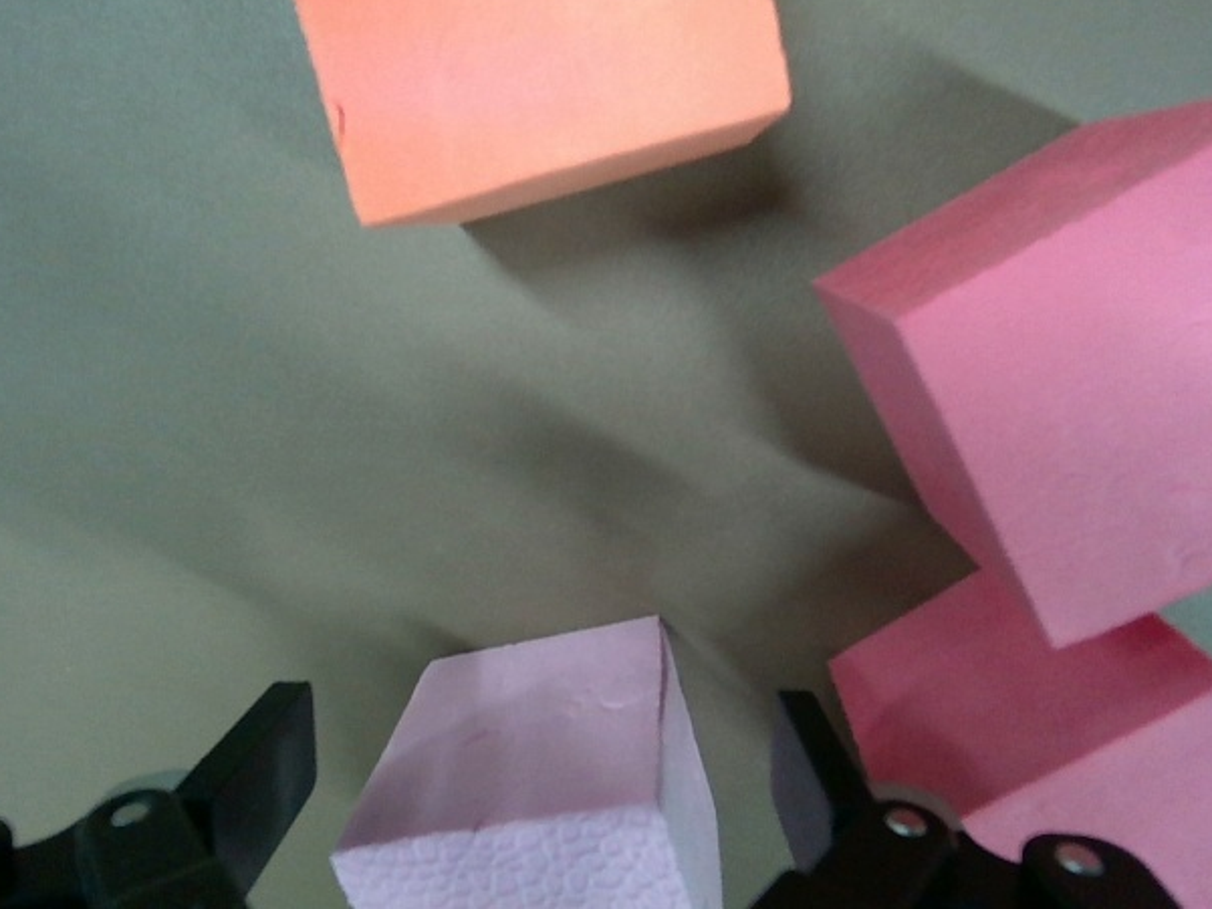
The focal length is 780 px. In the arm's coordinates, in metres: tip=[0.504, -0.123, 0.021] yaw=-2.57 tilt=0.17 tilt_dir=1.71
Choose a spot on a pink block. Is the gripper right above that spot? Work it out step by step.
Pink block: at (539, 778)
Where the gripper would land: (544, 729)
Error right in the picture ≈ 0.003 m
Error up in the picture ≈ 0.006 m (measured parallel to the ground, though from here the point appears below the landing spot)
Picture right, in the arm's axes = (cos(yaw), sin(yaw)) = (cos(-2.57), sin(-2.57)) = (-0.841, -0.541)
Picture up, in the arm's axes = (-sin(yaw), cos(yaw)) = (0.541, -0.841)
Move = error right × picture right + error up × picture up = 0.003 × (-0.841, -0.541) + 0.006 × (0.541, -0.841) = (0.001, -0.007) m
Goal = tip + move = (0.504, -0.123) + (0.001, -0.007) = (0.505, -0.130) m
Distance to move = √(0.001² + (-0.007)²) = 0.007 m
Lined up (within 0.02 m)? 0.007 < 0.02, so yes
